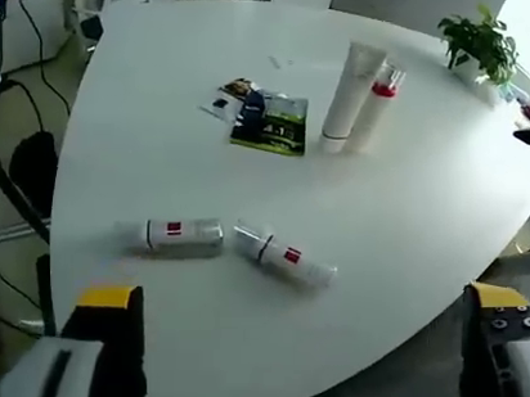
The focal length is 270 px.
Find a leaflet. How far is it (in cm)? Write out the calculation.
Pixel: (275, 126)
Edges: (237, 114), (305, 129)
Span in pixels = sqrt((305 - 237)^2 + (129 - 114)^2) = 70 px
True span: about 11.8 cm
Depth = focal length * true span / span in pixels = 270 * 11.8 / 70 = 45.5 cm
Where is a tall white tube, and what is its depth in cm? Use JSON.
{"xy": [349, 93], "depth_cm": 35.7}
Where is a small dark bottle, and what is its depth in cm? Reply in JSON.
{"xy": [252, 112], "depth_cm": 45.4}
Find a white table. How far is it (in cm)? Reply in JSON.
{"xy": [429, 206], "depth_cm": 41.9}
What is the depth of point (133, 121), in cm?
37.1
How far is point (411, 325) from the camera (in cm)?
27.3
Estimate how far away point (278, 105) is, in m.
0.483
